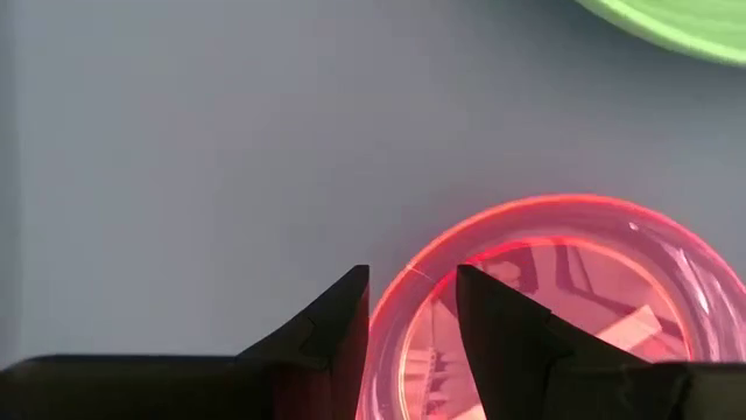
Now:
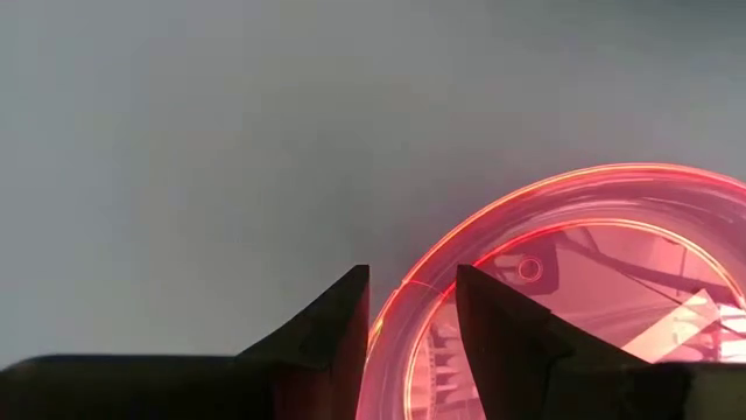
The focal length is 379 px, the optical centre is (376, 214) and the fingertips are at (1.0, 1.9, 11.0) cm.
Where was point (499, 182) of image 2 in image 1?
[485, 197]
